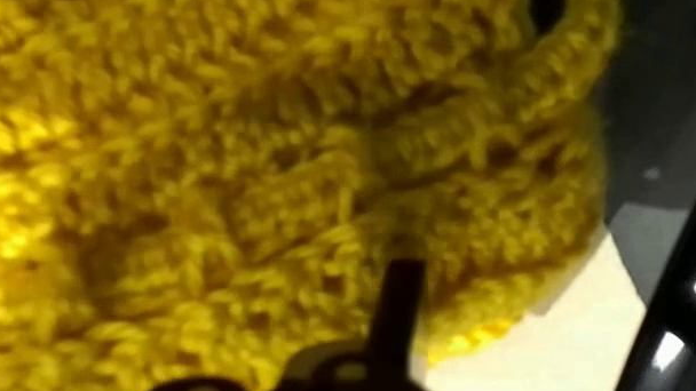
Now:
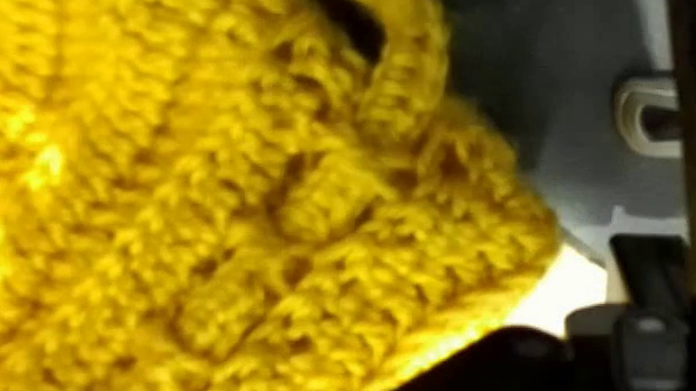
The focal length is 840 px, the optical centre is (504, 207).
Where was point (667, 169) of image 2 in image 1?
out of view
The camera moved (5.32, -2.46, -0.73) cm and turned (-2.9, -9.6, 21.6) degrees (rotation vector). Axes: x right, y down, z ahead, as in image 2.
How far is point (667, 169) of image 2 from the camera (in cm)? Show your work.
Match in image 1: out of view, so can't triangulate
Estimated depth ≈ 21.2 cm
